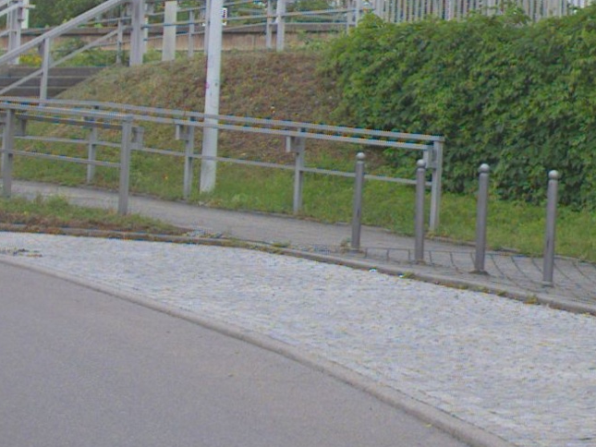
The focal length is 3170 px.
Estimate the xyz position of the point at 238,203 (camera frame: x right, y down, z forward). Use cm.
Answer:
(-67, -23, 3606)

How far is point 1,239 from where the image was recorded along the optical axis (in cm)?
2923

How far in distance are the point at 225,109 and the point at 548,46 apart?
17.2ft

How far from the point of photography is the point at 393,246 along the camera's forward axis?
29.1 metres

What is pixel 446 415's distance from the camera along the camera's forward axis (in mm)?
14965

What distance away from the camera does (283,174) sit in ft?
124

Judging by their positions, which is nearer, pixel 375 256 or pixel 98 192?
pixel 375 256

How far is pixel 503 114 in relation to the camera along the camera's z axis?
37.4 metres

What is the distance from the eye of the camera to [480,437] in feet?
46.3

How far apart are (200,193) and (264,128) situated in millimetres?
2390

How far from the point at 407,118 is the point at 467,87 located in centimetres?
112

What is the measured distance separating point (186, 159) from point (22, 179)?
6.91ft

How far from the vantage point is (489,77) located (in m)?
37.4

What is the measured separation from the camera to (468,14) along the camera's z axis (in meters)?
39.0

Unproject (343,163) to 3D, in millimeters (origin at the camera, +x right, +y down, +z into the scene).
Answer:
(540, -702, 37778)

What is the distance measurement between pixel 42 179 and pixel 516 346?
20411 millimetres

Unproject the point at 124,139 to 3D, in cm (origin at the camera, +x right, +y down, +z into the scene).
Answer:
(-214, -102, 3895)

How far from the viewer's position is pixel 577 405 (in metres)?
15.5

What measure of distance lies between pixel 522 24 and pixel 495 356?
19816mm
